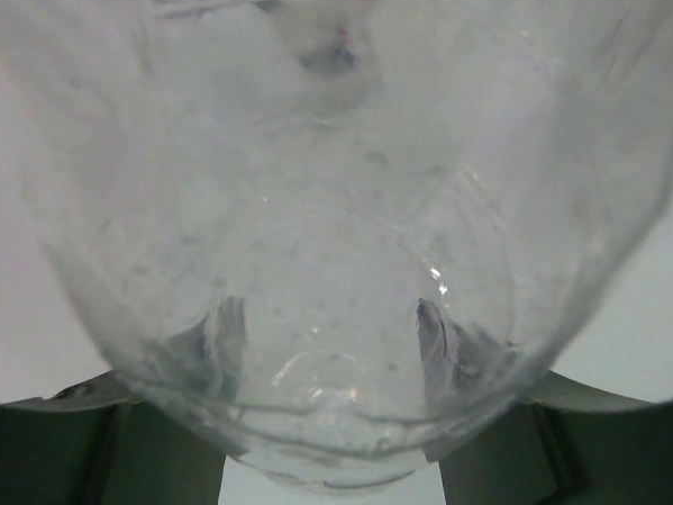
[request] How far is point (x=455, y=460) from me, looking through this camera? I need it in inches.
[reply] Approximately 4.2 inches.
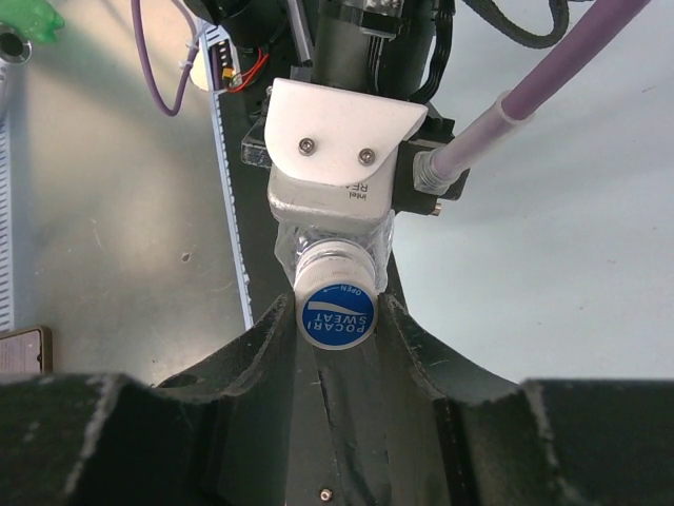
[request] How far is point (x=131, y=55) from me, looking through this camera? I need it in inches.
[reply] Approximately 21.4 inches.
